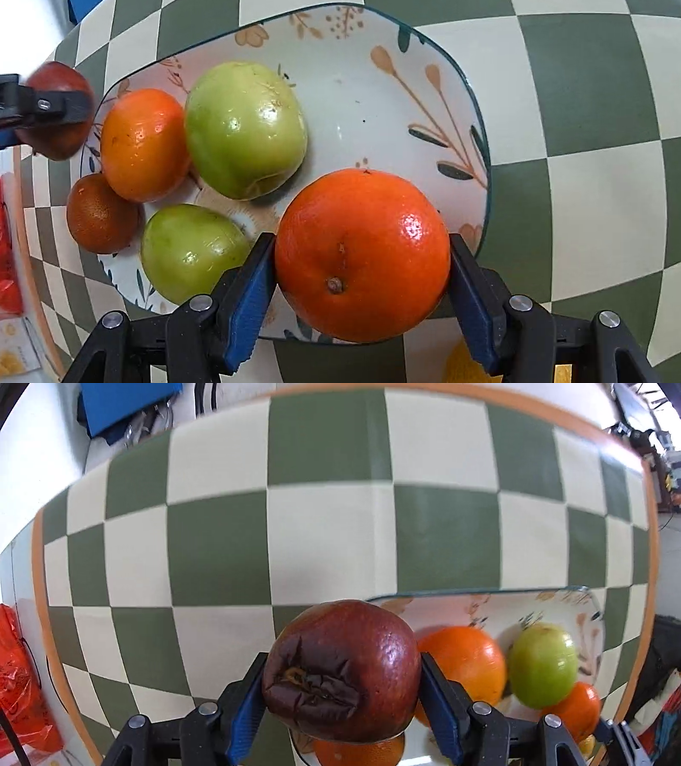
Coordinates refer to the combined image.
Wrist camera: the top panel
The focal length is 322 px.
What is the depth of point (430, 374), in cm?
14.6
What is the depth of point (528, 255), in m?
0.137
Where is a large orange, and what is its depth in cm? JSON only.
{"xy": [362, 255], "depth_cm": 8.9}
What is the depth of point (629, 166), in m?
0.125
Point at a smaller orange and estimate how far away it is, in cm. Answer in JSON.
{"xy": [143, 144], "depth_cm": 13.4}
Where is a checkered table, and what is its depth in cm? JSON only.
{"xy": [597, 74], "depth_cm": 13.1}
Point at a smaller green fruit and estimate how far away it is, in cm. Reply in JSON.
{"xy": [190, 251], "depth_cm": 12.4}
